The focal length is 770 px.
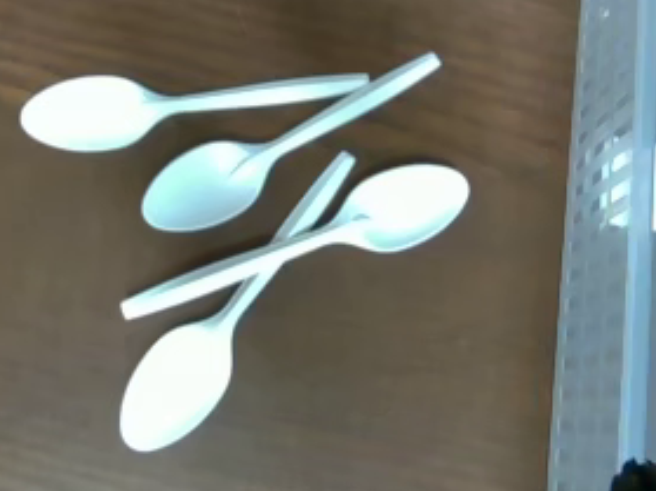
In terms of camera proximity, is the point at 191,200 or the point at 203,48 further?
the point at 203,48

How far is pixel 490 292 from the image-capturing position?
371 millimetres

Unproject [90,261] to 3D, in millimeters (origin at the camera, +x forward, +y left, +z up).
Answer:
(344, 110, -8)

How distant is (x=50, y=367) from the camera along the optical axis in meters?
0.332

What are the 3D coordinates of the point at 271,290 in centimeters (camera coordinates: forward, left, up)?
(35.5, 2.7, -2.1)

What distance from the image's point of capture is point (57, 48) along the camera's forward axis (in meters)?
0.364

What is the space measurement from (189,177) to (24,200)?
79mm

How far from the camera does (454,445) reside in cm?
35.3

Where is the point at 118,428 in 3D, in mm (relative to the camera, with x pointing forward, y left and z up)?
(331, 93, -81)

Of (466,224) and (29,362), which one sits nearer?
(29,362)

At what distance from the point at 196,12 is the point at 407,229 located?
15.1 cm

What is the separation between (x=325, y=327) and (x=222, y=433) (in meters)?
0.067

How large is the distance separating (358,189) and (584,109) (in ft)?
0.376

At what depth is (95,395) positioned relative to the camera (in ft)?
1.090

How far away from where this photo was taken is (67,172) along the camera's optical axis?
1.153 ft

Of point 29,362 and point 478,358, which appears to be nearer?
point 29,362

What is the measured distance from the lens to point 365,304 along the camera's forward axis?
0.360 m

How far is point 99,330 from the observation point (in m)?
0.338

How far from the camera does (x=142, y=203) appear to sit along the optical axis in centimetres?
34.1

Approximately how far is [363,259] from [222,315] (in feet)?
0.236

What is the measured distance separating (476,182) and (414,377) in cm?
10.0
